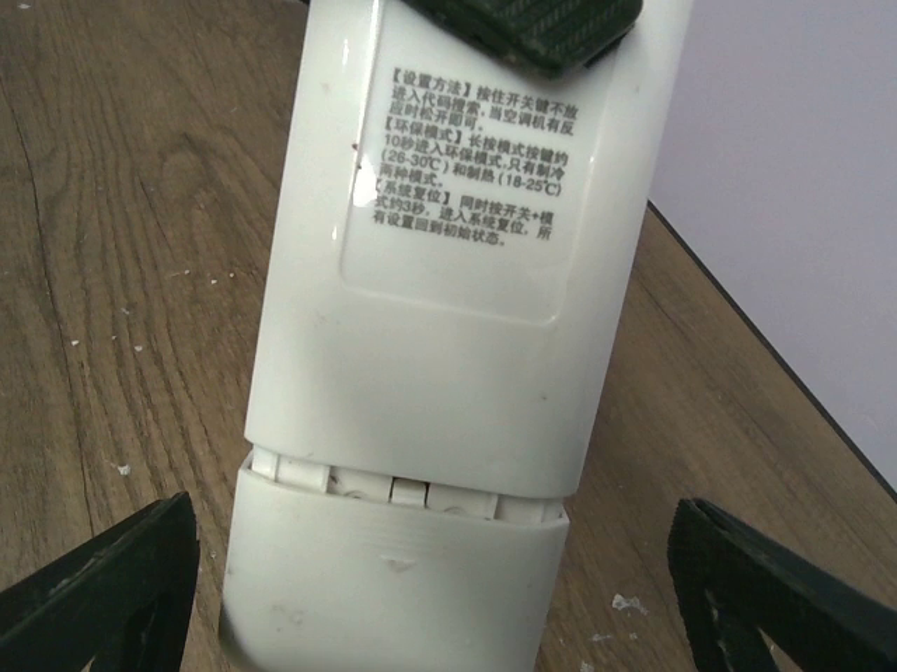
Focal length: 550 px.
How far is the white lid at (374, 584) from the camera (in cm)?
8.9
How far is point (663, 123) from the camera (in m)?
0.08
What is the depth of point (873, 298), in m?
0.45
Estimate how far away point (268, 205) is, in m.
0.39
